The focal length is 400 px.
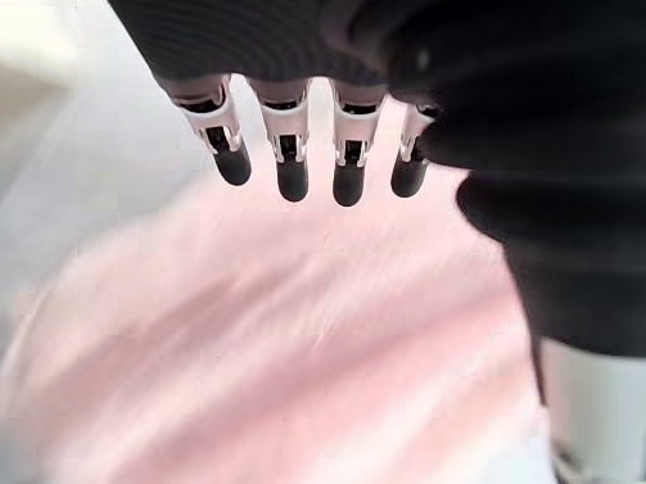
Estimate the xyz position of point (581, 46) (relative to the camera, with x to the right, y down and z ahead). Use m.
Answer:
(0.031, -0.024, 0.049)

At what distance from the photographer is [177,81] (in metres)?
0.101

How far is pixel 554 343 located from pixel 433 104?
55 mm

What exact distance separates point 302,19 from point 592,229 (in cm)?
5.9

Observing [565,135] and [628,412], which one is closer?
[565,135]

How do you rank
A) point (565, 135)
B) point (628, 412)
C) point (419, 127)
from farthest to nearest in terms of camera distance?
point (419, 127)
point (628, 412)
point (565, 135)

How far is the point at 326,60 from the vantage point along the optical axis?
8.1 cm

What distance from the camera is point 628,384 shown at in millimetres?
75

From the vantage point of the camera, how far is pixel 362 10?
6.2cm

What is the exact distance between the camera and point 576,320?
0.237 feet

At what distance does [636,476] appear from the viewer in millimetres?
84

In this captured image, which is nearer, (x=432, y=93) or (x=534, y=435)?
(x=432, y=93)

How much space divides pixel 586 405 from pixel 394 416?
0.205 m

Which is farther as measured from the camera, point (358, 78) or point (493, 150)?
point (358, 78)

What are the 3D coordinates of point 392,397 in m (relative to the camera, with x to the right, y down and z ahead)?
(0.047, 0.104, 0.266)

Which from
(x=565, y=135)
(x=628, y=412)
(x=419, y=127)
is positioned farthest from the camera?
(x=419, y=127)

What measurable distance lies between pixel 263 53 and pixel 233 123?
6.2cm

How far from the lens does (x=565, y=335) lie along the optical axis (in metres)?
0.077

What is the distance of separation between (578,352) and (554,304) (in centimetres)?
1.3

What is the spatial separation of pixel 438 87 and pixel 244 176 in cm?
11.7

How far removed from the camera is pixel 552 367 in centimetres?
8.6

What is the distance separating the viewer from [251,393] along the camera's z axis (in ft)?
0.882

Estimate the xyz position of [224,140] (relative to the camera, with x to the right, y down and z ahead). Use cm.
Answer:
(-3.5, -3.6, 14.6)
